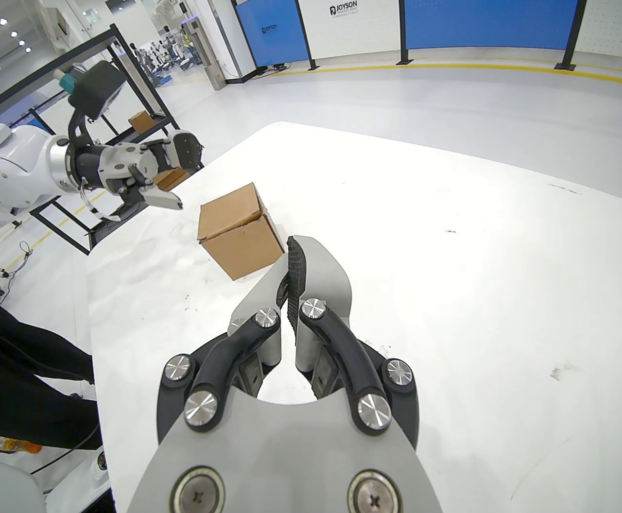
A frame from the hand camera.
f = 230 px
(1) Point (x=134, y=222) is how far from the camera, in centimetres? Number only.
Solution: 54.0
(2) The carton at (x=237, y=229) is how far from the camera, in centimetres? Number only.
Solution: 27.6
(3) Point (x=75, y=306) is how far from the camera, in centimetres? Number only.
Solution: 148.9
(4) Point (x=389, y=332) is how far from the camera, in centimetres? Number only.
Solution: 22.6
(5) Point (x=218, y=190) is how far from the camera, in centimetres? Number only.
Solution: 50.3
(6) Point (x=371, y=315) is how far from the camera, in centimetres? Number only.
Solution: 24.1
